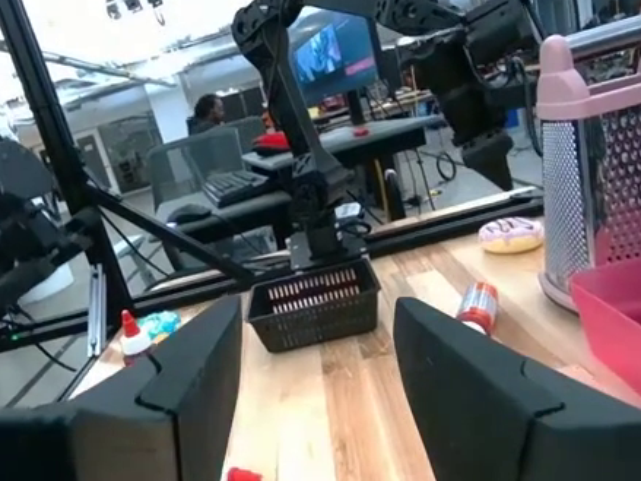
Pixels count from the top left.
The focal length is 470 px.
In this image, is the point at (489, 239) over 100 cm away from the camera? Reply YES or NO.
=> NO.
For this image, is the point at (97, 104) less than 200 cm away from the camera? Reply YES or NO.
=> NO.
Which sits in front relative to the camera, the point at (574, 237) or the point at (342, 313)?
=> Closer: the point at (574, 237)
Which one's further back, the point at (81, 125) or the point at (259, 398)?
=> It would be the point at (81, 125).
